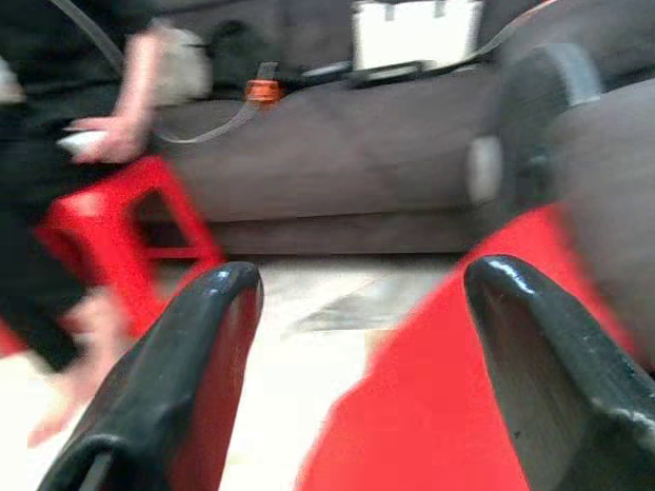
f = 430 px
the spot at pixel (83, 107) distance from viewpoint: 86.6 cm
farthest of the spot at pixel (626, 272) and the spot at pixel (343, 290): the spot at pixel (343, 290)
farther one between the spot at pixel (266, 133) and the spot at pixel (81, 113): the spot at pixel (266, 133)
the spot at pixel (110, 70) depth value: 90.4 cm
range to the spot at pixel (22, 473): 84.1 cm
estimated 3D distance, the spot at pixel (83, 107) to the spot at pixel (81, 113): 1.4 cm
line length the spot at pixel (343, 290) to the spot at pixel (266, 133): 44.1 cm
